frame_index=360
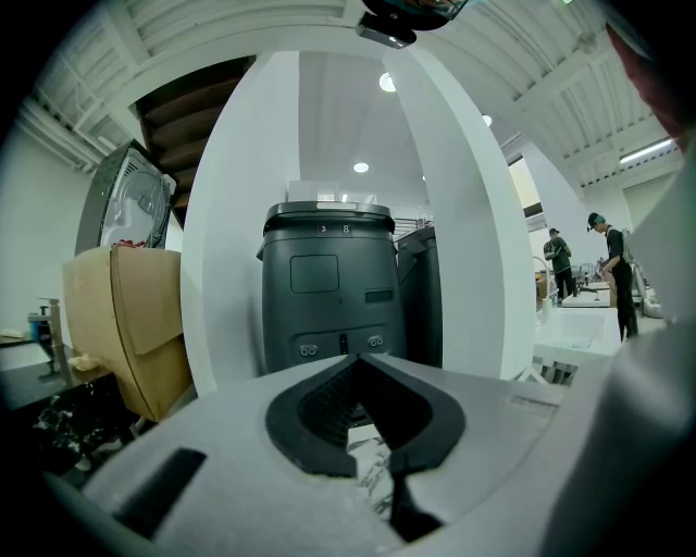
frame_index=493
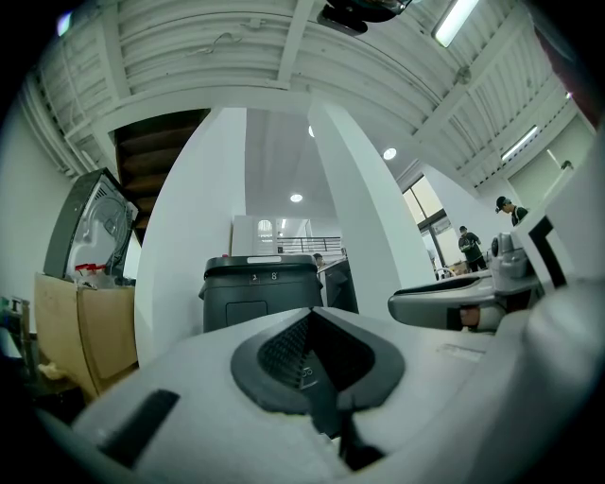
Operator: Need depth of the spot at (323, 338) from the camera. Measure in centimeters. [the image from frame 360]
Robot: About 50.9 cm.
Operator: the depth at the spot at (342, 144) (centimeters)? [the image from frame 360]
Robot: About 435.0 cm.
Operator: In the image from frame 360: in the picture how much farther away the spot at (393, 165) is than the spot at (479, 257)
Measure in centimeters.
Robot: About 477.3 cm.
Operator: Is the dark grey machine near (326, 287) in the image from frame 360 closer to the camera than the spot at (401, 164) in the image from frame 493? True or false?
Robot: True.
